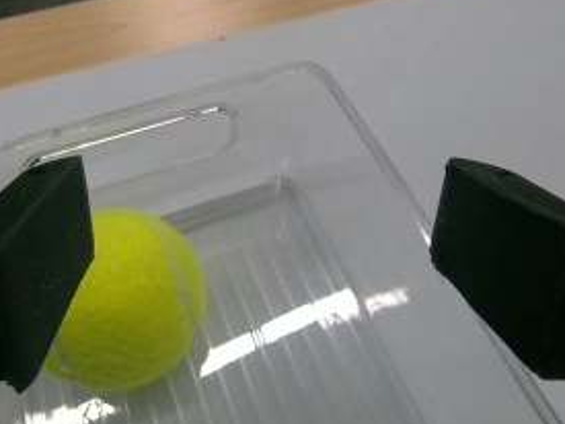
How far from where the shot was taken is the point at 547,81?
11.82 inches

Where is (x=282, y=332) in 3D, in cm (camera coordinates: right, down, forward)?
(0.0, 5.3, 19.8)

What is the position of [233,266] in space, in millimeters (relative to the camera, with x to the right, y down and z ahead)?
(-24, 26, 211)

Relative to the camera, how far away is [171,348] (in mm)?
147

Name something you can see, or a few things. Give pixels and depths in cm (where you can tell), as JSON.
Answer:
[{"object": "yellow tennis ball", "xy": [142, 309], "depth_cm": 13.9}, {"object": "clear plastic tray", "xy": [138, 130]}]

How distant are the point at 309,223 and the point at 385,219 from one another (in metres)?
0.04

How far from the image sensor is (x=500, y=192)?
8.7 centimetres

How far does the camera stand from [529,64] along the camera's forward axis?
1.006 feet

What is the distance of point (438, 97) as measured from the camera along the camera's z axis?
0.28m

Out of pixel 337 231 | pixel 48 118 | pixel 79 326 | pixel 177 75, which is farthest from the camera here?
pixel 177 75

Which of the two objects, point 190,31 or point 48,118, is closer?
point 48,118

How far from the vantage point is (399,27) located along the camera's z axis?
1.037 ft

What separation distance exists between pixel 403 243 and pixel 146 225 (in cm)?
13.2

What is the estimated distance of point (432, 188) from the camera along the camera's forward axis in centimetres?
24.8

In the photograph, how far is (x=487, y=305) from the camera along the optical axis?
0.09m

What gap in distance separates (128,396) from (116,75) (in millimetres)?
191

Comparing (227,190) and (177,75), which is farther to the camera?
(177,75)

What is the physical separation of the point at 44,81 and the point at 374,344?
0.796 feet
